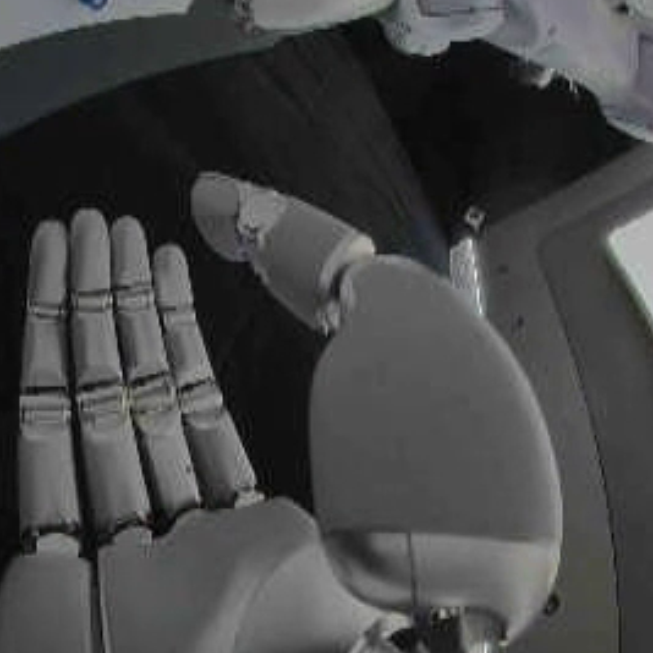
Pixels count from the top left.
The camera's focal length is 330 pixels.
the point at (182, 52) z distance from camera = 373 millimetres
depth offset the point at (145, 25) relative to the point at (45, 72) = 77 millimetres
measured depth of the point at (84, 23) = 172 millimetres
the point at (42, 74) depth value = 173 millimetres
the point at (145, 25) → the point at (182, 52) length = 138 millimetres
